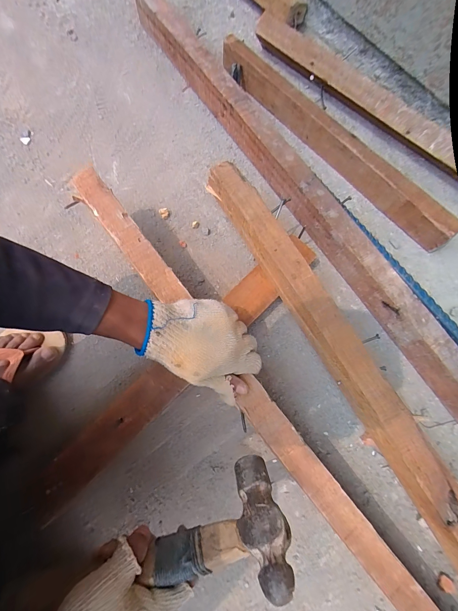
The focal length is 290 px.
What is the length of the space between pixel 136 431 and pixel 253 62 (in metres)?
0.64

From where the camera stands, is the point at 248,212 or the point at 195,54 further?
the point at 195,54

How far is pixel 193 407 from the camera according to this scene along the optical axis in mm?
415

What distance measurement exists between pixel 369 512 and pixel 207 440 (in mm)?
237

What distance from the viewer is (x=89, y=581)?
9.42 inches

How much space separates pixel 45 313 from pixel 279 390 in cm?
31.6

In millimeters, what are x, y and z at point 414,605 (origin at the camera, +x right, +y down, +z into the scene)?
(197, 319, 305)

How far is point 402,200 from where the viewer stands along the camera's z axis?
1.495ft

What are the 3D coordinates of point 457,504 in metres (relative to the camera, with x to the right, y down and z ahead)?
(0.252, 0.220, 0.318)

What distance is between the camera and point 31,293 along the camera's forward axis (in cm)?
23.6

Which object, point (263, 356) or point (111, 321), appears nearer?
point (111, 321)

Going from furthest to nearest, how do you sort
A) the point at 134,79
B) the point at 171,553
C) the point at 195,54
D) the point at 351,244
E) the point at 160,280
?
the point at 134,79, the point at 195,54, the point at 351,244, the point at 160,280, the point at 171,553

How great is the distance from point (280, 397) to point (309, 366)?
64mm

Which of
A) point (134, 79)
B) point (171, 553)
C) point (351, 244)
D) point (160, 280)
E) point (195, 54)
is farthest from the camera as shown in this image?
point (134, 79)

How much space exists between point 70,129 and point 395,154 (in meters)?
0.59

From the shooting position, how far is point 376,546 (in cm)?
31.6

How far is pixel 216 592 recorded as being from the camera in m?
0.36

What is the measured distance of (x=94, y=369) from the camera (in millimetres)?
430

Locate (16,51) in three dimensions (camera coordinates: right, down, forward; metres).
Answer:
(-0.415, -0.497, 0.561)

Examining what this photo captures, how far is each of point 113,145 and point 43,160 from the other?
0.13m

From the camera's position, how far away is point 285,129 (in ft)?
1.77

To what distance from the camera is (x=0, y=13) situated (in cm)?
57.5

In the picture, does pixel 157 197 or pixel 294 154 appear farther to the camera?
pixel 157 197
